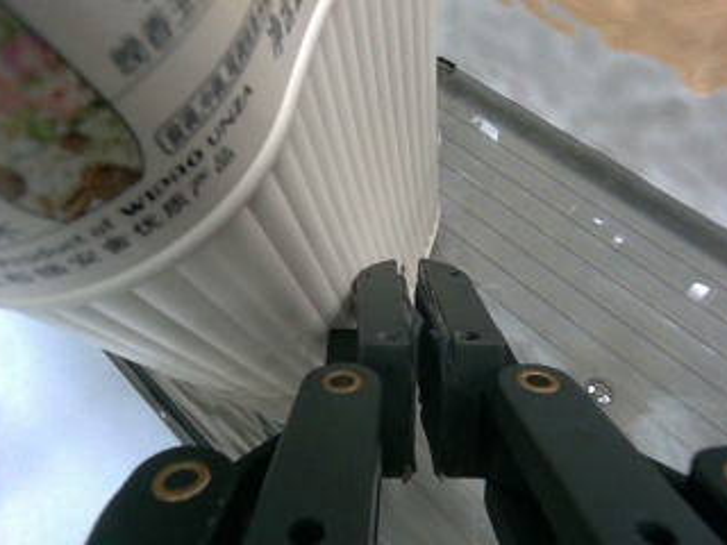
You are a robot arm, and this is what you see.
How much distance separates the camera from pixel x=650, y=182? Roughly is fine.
17 centimetres
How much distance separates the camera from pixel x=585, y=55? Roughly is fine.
16 centimetres
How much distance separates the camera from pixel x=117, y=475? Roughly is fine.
16 centimetres
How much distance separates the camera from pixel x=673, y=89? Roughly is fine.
14 centimetres
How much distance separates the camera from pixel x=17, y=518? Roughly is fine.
15 centimetres
